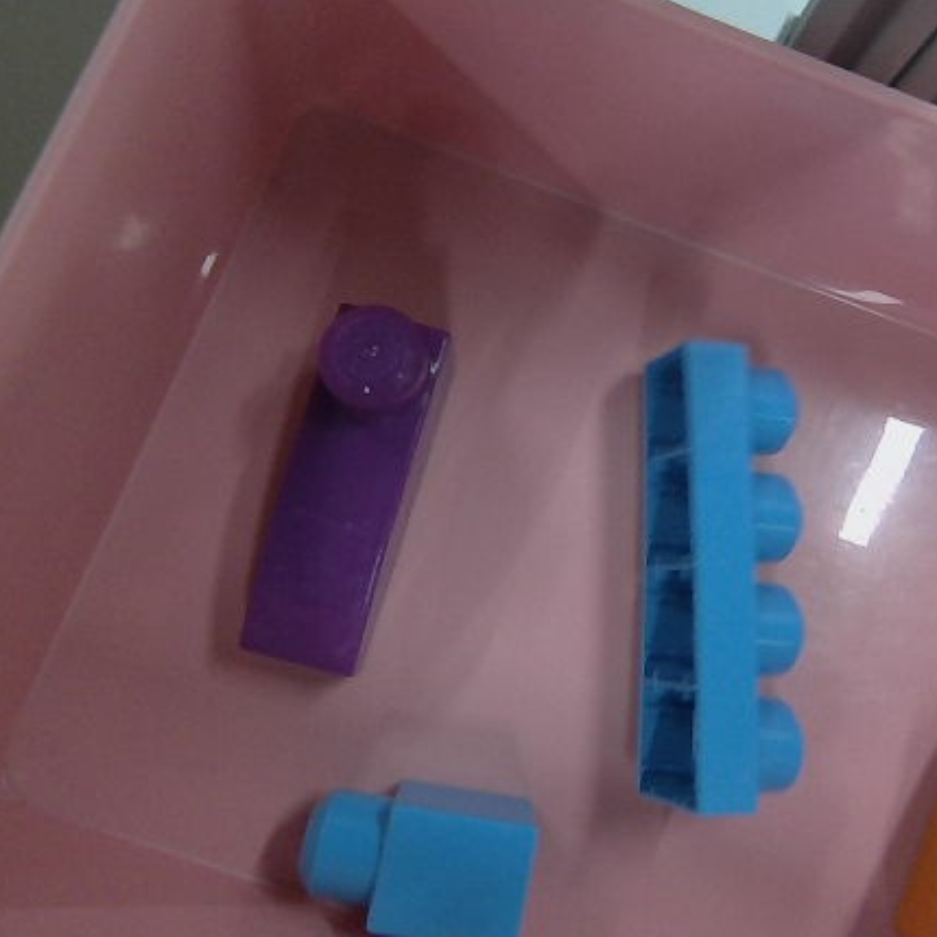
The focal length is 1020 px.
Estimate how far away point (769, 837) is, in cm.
29.3
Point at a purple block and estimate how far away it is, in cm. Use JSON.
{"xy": [350, 472], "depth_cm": 27.5}
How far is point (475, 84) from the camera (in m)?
0.280
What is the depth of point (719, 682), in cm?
25.9
